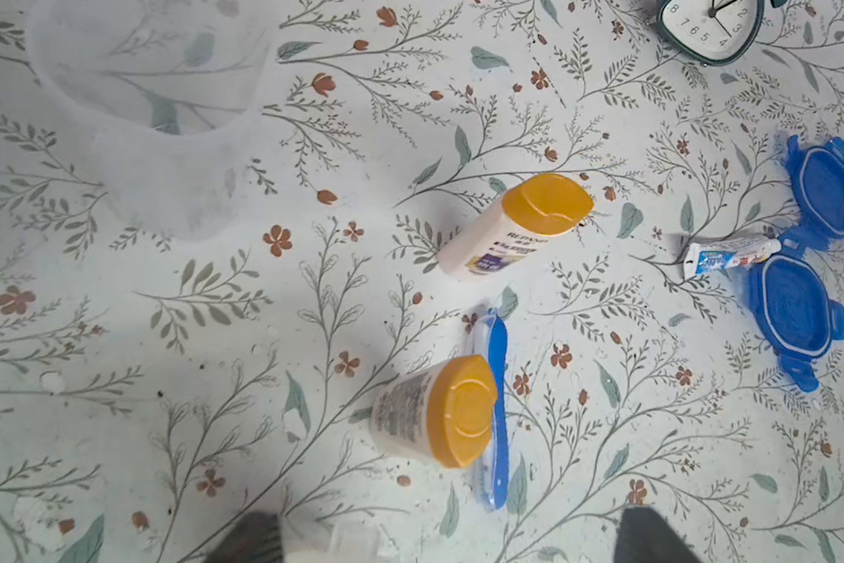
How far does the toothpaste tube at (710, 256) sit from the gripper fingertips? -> Close to 384 millimetres.
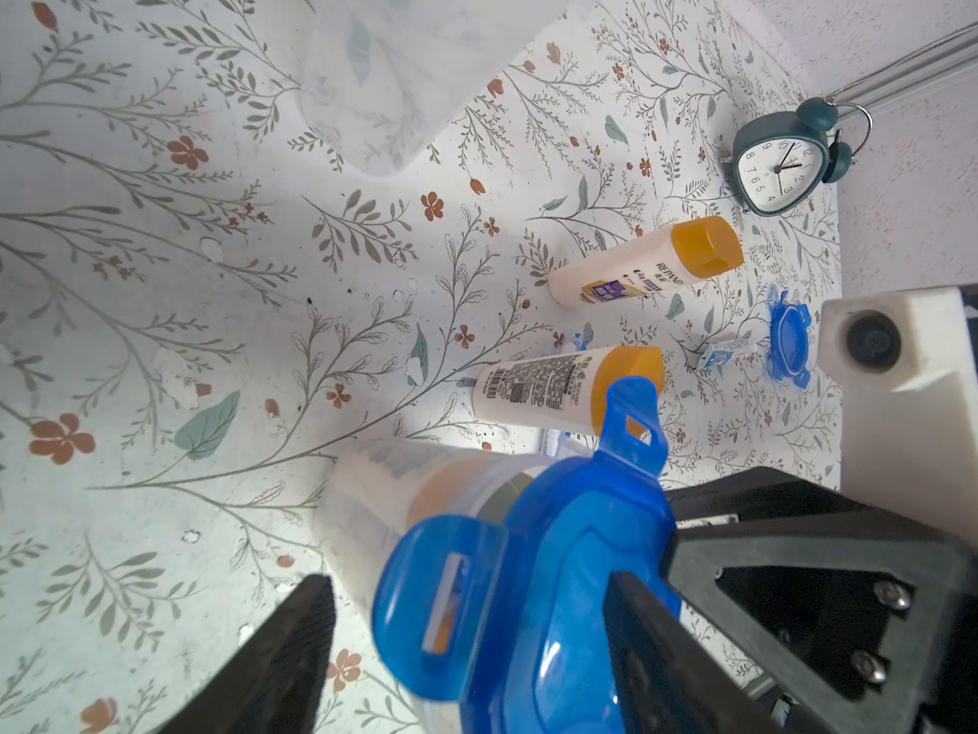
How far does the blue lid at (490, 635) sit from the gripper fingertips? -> Close to 9 millimetres.
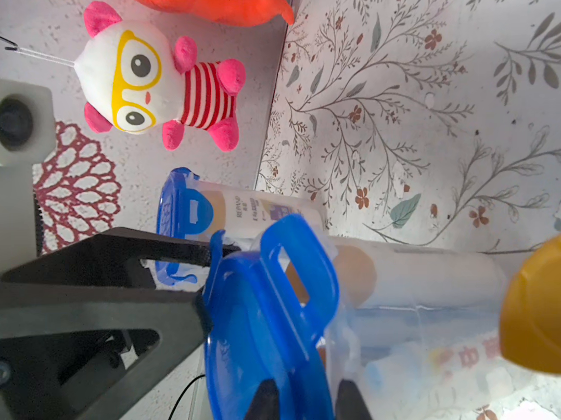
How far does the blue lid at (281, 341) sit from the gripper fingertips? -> Close to 17 millimetres.
